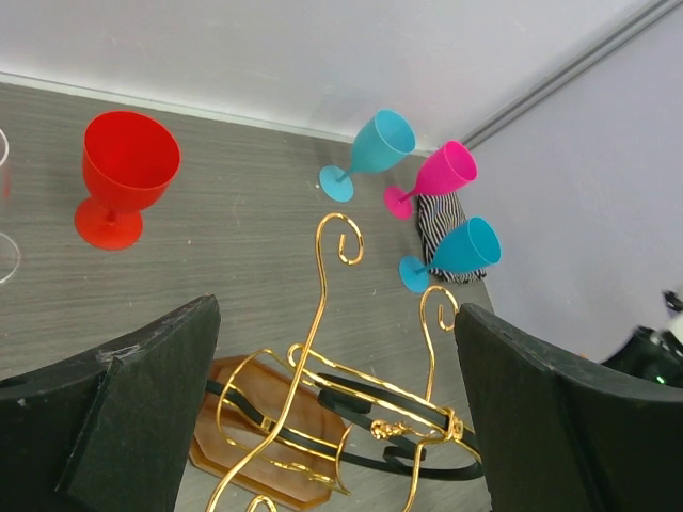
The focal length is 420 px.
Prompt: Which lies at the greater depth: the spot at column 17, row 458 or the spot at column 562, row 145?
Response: spot at column 562, row 145

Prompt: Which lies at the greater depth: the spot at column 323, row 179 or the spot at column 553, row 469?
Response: spot at column 323, row 179

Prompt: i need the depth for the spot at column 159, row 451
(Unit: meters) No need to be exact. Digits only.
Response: 0.10

